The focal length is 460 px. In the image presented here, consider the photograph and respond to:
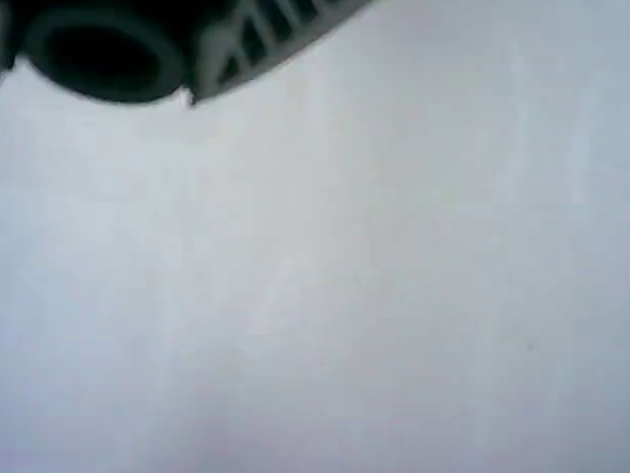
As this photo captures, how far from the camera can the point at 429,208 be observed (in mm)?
224

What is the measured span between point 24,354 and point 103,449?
0.226ft

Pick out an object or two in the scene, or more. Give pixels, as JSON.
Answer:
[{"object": "black sleeve", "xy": [106, 50]}]

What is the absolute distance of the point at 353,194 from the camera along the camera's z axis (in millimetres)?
225

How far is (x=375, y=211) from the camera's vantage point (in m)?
0.226

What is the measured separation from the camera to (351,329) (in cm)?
24.0

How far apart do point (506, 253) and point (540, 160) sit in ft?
0.154

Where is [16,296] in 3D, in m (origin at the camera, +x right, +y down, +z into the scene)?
(-0.157, 0.031, 0.246)

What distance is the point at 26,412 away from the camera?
0.858 feet

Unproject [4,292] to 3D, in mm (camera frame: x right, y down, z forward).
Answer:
(-163, 30, 246)

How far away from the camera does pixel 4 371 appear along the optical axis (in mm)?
257

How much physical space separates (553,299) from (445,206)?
7.2 cm

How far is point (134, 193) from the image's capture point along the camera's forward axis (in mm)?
230

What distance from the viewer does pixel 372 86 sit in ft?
0.702

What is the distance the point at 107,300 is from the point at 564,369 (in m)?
0.240
